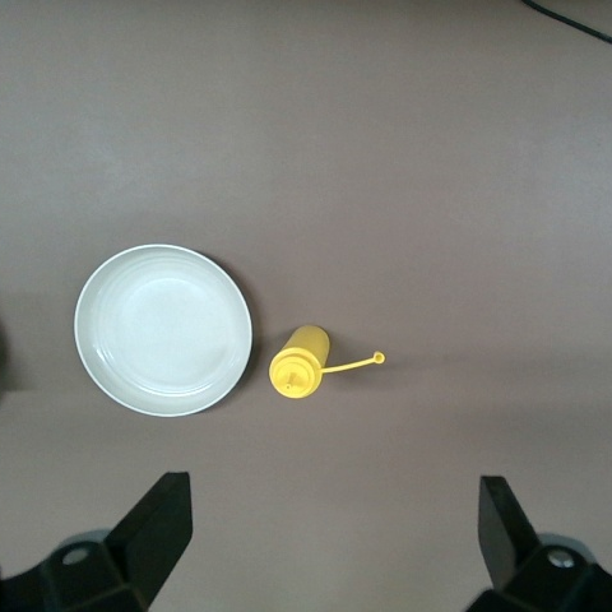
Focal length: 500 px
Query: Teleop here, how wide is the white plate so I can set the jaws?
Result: About 0.197 m
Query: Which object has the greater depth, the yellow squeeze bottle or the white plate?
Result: The white plate
